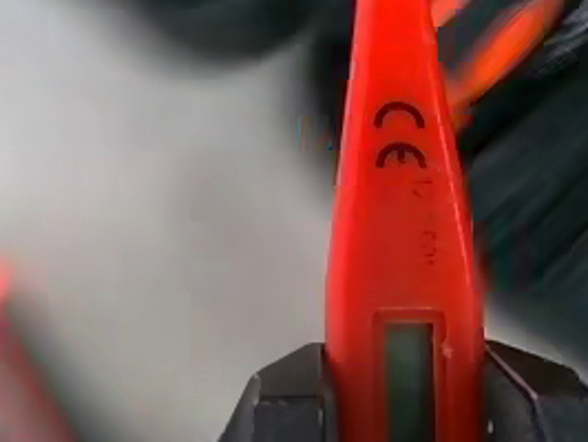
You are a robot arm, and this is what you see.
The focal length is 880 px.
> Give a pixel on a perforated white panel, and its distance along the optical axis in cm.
No perforated white panel visible.
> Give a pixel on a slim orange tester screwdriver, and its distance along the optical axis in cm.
392,219, 8.9 cm
